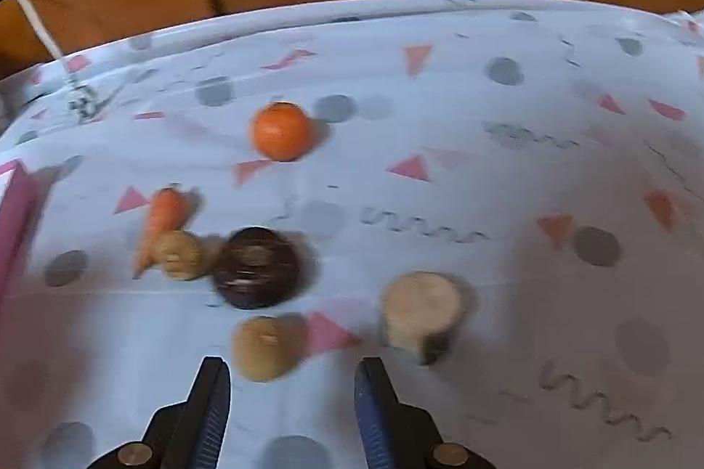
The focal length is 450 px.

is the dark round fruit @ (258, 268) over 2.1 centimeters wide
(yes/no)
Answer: Yes
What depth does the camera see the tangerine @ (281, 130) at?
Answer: I'd estimate 27.2 centimeters.
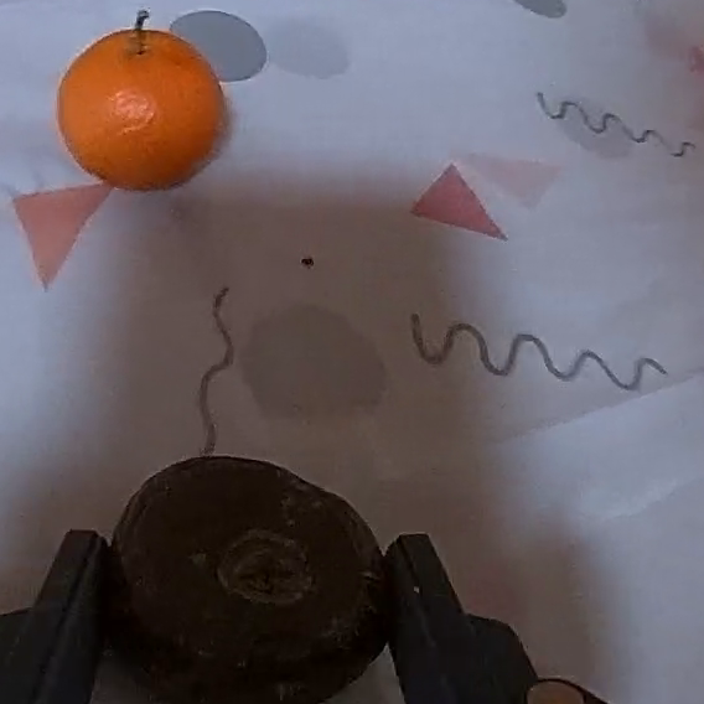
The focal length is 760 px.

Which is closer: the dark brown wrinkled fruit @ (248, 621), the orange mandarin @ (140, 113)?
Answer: The dark brown wrinkled fruit, I think.
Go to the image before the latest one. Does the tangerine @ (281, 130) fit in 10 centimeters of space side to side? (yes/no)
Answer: Yes
